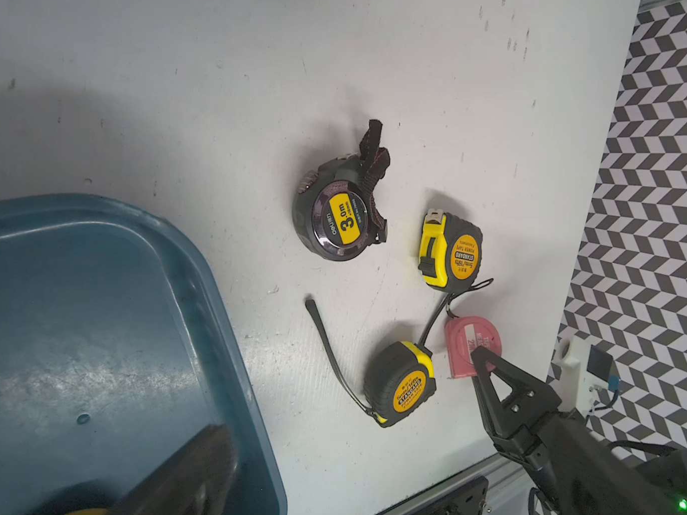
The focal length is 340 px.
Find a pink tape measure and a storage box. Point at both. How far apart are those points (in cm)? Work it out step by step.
Pink tape measure: at (467, 342), depth ≈ 38.0 cm
Storage box: at (47, 335), depth ≈ 18.7 cm
Offset across the image ≈ 29.8 cm
Depth offset = 38.0 - 18.7 = 19.3 cm
Straight-line distance = sqrt(offset across the image^2 + depth offset^2) = sqrt(29.8^2 + 19.3^2) = 35.5 cm
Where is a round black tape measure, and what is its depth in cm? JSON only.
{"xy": [338, 222], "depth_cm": 24.7}
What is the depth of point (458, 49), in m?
0.345
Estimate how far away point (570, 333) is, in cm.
66.0
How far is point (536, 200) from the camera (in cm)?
50.6
